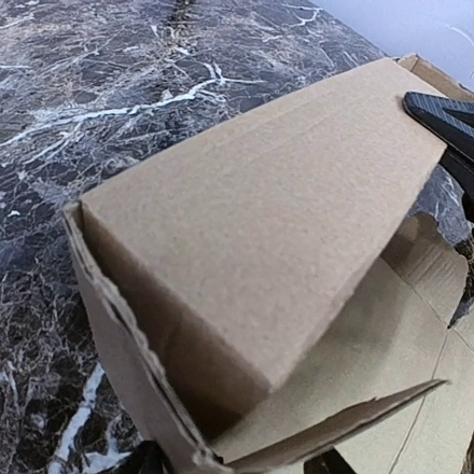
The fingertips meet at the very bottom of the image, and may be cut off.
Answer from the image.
The photo places the cardboard at 389,338 at a depth of 20.0 centimeters.
Distance from the claw tips to the box at 221,253 is estimated at 6.2 centimeters.
The side offset from the fingertips to the cardboard at 389,338 works out to 9.3 centimeters to the right.
